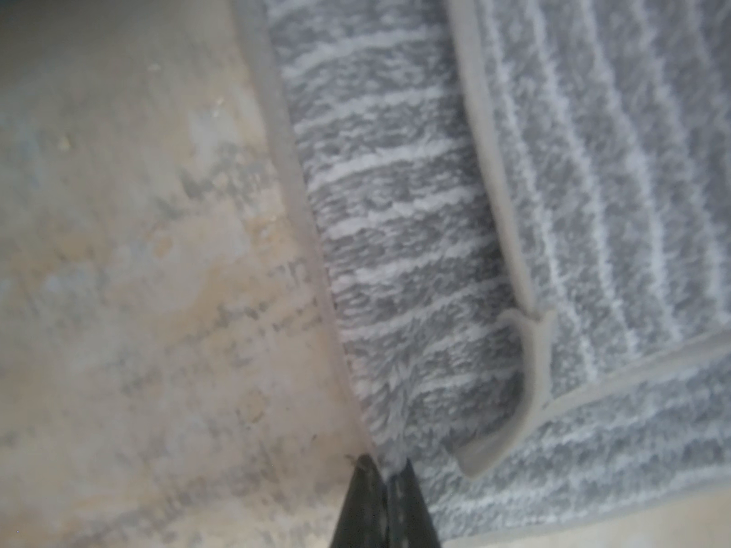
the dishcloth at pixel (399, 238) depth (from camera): 8.1 centimetres.
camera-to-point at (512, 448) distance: 8.5 centimetres.
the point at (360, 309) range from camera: 8.3 centimetres.
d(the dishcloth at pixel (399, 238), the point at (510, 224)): 2.7 centimetres.
